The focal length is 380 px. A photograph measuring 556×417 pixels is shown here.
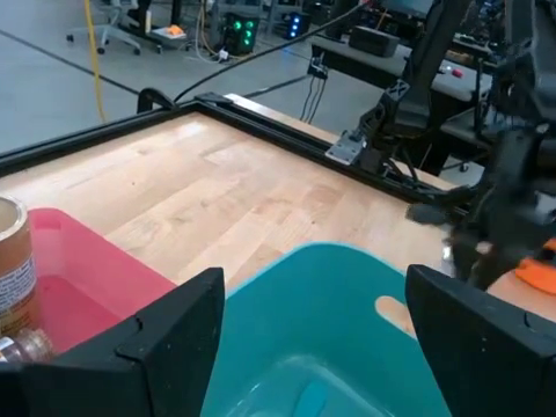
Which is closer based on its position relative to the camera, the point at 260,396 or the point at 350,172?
the point at 260,396

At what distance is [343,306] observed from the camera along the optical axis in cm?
29.5

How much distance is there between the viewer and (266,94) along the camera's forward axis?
3.744 metres

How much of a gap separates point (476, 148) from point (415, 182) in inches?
12.02

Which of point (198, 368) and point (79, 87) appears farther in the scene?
point (79, 87)

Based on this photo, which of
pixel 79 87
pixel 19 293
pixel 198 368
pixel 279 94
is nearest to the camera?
pixel 198 368

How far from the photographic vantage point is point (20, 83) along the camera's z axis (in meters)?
2.725

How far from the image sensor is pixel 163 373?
6.6 cm

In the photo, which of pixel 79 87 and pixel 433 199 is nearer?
pixel 433 199

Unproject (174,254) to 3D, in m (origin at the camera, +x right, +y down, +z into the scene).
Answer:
(-0.115, 0.051, 0.414)

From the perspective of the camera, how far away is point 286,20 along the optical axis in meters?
5.795

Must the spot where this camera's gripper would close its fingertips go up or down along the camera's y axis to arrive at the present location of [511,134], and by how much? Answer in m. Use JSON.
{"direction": "up", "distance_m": 0.097}

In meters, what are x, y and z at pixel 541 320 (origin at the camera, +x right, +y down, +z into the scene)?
(0.049, 0.021, 0.069)

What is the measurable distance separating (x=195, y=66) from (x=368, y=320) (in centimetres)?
429.0

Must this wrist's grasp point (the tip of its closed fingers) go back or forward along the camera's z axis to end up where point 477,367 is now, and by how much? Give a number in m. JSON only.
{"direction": "back", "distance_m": 0.036}

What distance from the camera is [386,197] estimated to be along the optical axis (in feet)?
2.170

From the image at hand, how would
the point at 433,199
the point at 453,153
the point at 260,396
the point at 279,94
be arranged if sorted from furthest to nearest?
1. the point at 279,94
2. the point at 453,153
3. the point at 433,199
4. the point at 260,396

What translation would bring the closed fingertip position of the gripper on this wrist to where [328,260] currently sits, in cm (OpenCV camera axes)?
(2.8, 1.9, 17.4)

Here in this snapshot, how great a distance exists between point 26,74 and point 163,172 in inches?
122.22

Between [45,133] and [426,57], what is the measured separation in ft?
7.677

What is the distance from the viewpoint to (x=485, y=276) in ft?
1.342

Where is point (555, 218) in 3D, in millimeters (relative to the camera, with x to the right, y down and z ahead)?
(258, 9, 346)

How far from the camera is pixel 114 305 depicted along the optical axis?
1.083ft

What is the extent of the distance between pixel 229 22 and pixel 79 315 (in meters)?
5.029

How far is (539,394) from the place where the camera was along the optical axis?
0.058m

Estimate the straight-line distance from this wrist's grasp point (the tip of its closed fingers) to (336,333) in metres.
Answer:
0.215

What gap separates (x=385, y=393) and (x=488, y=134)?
32.3cm
